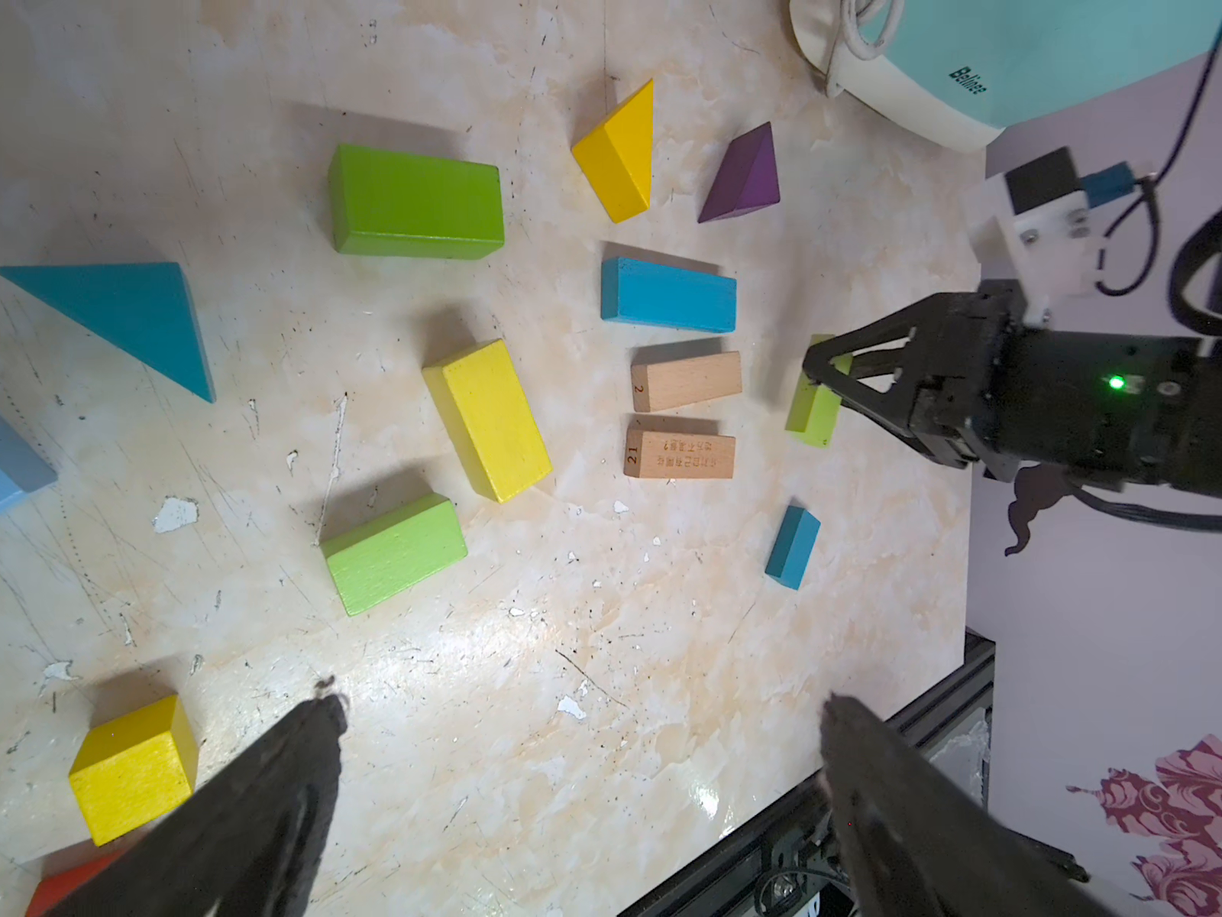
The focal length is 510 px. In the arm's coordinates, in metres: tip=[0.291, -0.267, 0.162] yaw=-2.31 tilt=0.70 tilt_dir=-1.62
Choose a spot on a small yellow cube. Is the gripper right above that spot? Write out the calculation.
Small yellow cube: at (135, 766)
Spot straight below the gripper: (395, 566)
Error right in the picture ≈ -0.080 m
Error up in the picture ≈ -0.047 m
Picture right, in the arm's axes = (cos(yaw), sin(yaw)) = (cos(-2.31), sin(-2.31)) = (-0.674, -0.739)
Picture up, in the arm's axes = (-sin(yaw), cos(yaw)) = (0.739, -0.674)
Move = error right × picture right + error up × picture up = -0.080 × (-0.674, -0.739) + (-0.047) × (0.739, -0.674) = (0.019, 0.091) m
Goal = tip + move = (0.291, -0.267) + (0.019, 0.091) = (0.310, -0.176) m
Distance to move = √(0.019² + 0.091²) = 0.093 m
Lined up (within 0.02 m)? 0.093 ≥ 0.02, so no
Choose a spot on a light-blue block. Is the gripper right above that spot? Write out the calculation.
Light-blue block: at (650, 294)
Spot straight below the gripper: (395, 566)
Error right in the picture ≈ 0.134 m
Error up in the picture ≈ 0.114 m
Picture right, in the arm's axes = (cos(yaw), sin(yaw)) = (cos(-2.31), sin(-2.31)) = (-0.674, -0.739)
Picture up, in the arm's axes = (-sin(yaw), cos(yaw)) = (0.739, -0.674)
Move = error right × picture right + error up × picture up = 0.134 × (-0.674, -0.739) + 0.114 × (0.739, -0.674) = (-0.006, -0.176) m
Goal = tip + move = (0.291, -0.267) + (-0.006, -0.176) = (0.285, -0.443) m
Distance to move = √((-0.006)² + (-0.176)²) = 0.176 m
Lined up (within 0.02 m)? 0.176 ≥ 0.02, so no
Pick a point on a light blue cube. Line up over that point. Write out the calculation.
Light blue cube: at (803, 526)
Spot straight below the gripper: (395, 566)
Error right in the picture ≈ 0.284 m
Error up in the picture ≈ -0.020 m (measured parallel to the ground, though from here the point appears above the landing spot)
Picture right, in the arm's axes = (cos(yaw), sin(yaw)) = (cos(-2.31), sin(-2.31)) = (-0.674, -0.739)
Picture up, in the arm's axes = (-sin(yaw), cos(yaw)) = (0.739, -0.674)
Move = error right × picture right + error up × picture up = 0.284 × (-0.674, -0.739) + (-0.020) × (0.739, -0.674) = (-0.206, -0.196) m
Goal = tip + move = (0.291, -0.267) + (-0.206, -0.196) = (0.085, -0.463) m
Distance to move = √((-0.206)² + (-0.196)²) = 0.284 m
Lined up already (within 0.02 m)? 0.284 ≥ 0.02, so no
